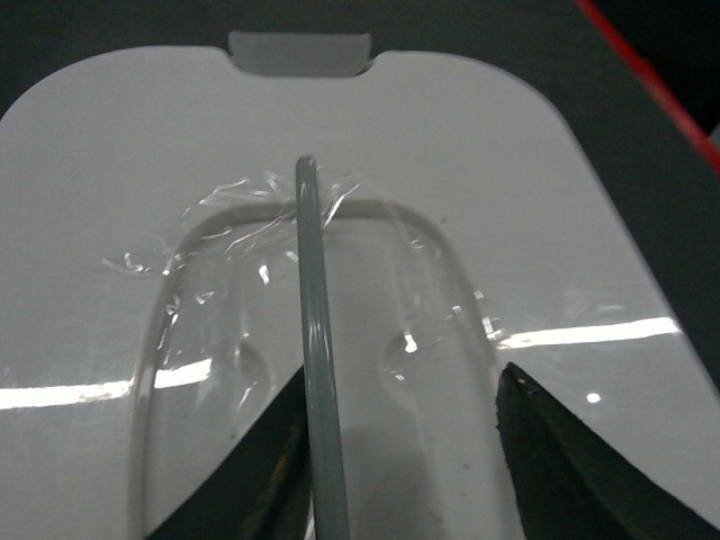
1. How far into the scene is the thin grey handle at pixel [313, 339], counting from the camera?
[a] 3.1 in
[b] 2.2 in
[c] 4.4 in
[a] 3.1 in
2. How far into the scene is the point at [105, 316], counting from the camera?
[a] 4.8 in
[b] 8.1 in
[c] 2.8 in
[a] 4.8 in
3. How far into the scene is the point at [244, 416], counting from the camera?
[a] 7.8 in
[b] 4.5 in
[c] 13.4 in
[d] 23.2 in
[b] 4.5 in
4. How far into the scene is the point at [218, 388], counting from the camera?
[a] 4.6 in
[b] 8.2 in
[a] 4.6 in
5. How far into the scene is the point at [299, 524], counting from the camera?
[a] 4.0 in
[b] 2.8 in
[b] 2.8 in
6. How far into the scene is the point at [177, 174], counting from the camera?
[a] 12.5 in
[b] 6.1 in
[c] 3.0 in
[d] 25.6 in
[b] 6.1 in
